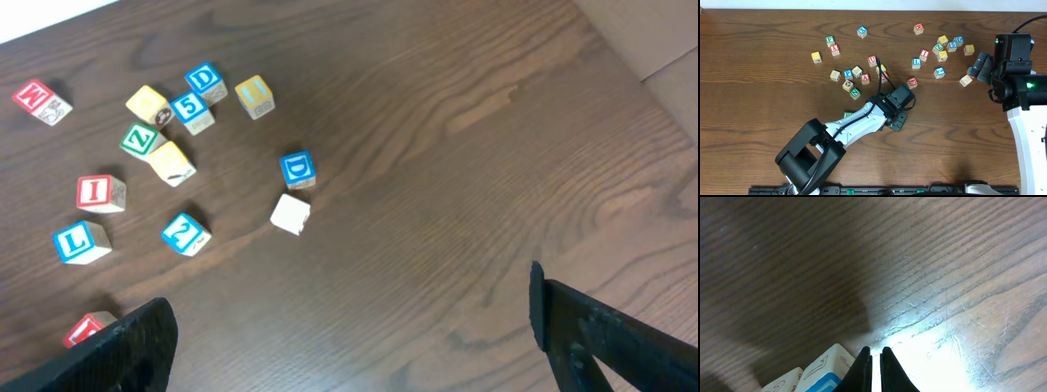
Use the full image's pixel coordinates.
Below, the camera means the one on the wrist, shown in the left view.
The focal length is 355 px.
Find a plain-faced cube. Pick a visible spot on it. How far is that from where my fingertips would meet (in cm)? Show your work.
Where the fingertips would meet: pixel (345, 324), depth ≈ 9.5 cm
Plain-faced cube: pixel (291, 212), depth ≈ 35.7 cm
Ahead = object depth − fingertip depth = 35.7 − 9.5 = 26.2 cm
Right of the fingertips ≈ -5.4 cm
Down from the fingertips ≈ -1.6 cm
Total distance = √(ahead² + right² + down²) = √(26.2² + (-5.4)² + (-1.6)²) = 26.8 cm
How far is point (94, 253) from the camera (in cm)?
34.4
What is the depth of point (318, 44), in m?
0.451
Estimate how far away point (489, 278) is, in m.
0.385
